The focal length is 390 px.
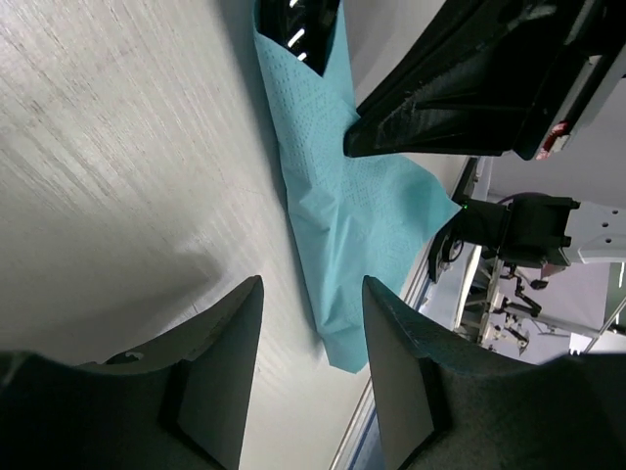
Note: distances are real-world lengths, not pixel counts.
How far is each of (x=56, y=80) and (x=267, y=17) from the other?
0.070 metres

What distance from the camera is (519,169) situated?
31.93 inches

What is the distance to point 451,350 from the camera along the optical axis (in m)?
0.079

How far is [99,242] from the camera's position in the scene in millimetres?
99

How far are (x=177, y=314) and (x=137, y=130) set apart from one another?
0.061 m

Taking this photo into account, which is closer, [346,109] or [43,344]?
[43,344]

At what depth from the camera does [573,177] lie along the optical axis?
2.538 ft

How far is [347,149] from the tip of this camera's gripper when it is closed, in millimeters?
64

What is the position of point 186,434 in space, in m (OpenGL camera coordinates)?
(-0.022, -0.033, -0.066)

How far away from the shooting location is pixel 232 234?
5.68 inches

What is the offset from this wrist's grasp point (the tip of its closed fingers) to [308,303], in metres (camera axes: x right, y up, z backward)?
(0.000, -0.017, -0.066)

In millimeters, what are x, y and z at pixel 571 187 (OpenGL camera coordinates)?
(546, 113, -799)

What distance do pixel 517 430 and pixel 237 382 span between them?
0.077m

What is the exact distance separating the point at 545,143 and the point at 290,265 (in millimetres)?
131

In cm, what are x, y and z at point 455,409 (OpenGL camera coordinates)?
(2.0, -2.4, -5.4)

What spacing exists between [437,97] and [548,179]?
78.3 cm

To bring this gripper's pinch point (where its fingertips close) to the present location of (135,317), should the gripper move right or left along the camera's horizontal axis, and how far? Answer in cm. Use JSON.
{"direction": "left", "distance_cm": 5.2}

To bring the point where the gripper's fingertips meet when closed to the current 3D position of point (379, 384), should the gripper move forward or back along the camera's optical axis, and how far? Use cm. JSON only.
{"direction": "back", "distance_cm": 3.2}

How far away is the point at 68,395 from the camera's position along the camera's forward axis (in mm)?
40

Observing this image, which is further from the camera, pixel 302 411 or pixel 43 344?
pixel 302 411

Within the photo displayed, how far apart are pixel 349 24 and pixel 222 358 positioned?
0.159 metres

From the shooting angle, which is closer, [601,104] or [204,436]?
[204,436]

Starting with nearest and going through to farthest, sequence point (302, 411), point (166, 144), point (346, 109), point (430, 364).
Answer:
point (430, 364), point (166, 144), point (346, 109), point (302, 411)

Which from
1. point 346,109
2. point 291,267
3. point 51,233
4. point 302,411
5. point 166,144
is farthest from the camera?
point 302,411

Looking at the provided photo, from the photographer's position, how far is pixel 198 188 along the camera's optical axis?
4.86 inches

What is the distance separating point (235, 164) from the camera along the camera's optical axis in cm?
13.5

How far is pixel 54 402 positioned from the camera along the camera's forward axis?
38mm
